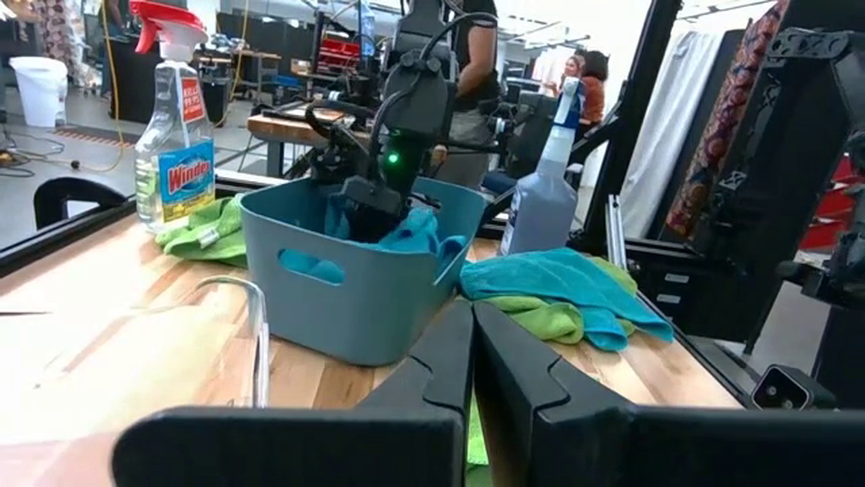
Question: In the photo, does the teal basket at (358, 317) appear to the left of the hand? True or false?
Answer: True.

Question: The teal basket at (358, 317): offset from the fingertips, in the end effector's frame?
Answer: Left 7.6 cm, down 12.7 cm, forward 23.2 cm.

